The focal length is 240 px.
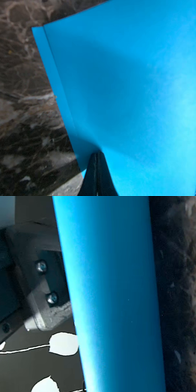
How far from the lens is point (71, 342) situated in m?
0.815

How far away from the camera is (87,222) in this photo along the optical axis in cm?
9.6

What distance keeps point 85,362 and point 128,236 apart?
0.179 ft

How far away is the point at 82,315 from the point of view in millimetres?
108

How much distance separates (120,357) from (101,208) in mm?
57

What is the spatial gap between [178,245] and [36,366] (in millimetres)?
762

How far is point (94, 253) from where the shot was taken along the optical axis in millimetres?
98

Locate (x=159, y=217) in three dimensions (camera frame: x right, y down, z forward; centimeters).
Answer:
(3.4, -4.0, 13.1)

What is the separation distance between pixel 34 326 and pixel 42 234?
5.5 cm

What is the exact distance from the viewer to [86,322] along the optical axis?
0.352 feet

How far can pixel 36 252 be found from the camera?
0.155m

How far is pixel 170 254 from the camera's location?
0.123 meters

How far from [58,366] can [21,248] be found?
0.711 m

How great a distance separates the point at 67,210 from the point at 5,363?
0.765 m

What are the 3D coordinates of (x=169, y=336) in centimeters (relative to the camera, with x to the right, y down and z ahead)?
(4.2, 2.4, 13.9)

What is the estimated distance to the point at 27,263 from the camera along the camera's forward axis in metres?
0.157

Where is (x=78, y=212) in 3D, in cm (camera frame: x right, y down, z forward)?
(-0.6, -2.9, 9.6)

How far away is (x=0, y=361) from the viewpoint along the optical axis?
79.6 centimetres
